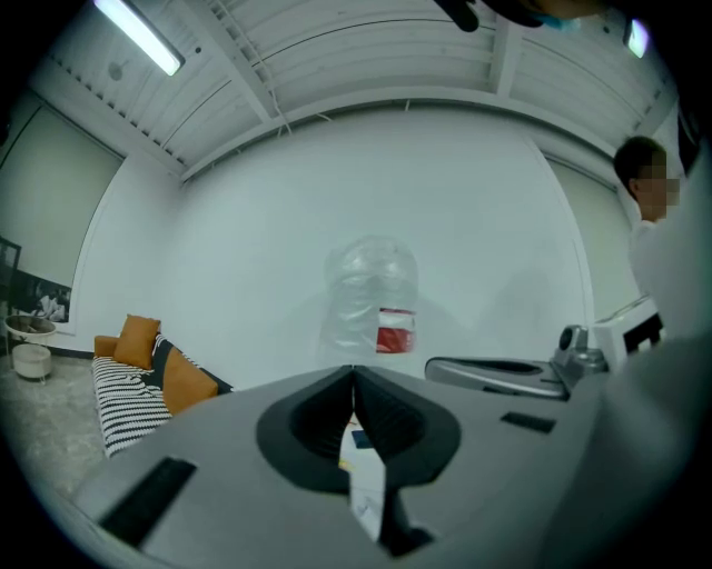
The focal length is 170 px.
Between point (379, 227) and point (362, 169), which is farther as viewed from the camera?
point (362, 169)

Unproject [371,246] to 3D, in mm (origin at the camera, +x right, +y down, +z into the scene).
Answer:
(37, -93, 397)

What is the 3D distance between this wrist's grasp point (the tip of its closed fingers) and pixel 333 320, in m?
0.29

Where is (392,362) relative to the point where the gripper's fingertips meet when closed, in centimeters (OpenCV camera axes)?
(7.2, 12.0, 23.7)

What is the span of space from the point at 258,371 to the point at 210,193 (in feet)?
5.94

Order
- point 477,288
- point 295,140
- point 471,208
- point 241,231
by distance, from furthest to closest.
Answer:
1. point 295,140
2. point 241,231
3. point 471,208
4. point 477,288

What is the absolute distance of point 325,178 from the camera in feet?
2.97

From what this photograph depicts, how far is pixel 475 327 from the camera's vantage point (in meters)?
0.54

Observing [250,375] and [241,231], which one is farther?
[241,231]

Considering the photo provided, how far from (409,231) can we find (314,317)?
56.1cm

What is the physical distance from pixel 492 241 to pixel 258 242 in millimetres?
1215

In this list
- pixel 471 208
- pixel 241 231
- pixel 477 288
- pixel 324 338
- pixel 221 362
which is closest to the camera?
pixel 324 338

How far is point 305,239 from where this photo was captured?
822 mm

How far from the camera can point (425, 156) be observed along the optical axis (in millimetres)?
785

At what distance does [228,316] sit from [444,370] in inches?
43.09

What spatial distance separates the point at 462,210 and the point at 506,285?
0.38 meters

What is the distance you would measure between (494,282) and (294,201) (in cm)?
110.8

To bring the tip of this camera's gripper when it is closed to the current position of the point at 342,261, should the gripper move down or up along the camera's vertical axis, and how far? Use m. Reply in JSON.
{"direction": "up", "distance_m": 0.110}

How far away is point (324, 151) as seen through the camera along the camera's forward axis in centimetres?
98.4

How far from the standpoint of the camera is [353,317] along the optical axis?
36.6 cm

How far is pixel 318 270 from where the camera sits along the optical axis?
75.9cm

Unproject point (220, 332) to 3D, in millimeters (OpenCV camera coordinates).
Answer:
(-806, 289, 824)

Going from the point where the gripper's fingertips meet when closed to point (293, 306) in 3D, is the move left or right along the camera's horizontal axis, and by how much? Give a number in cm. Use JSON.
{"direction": "left", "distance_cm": 29.8}

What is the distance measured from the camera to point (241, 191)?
1116mm

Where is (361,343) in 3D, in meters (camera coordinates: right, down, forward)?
(0.011, 0.128, 0.350)

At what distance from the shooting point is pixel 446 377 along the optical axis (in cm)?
10.5

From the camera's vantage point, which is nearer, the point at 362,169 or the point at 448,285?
the point at 448,285
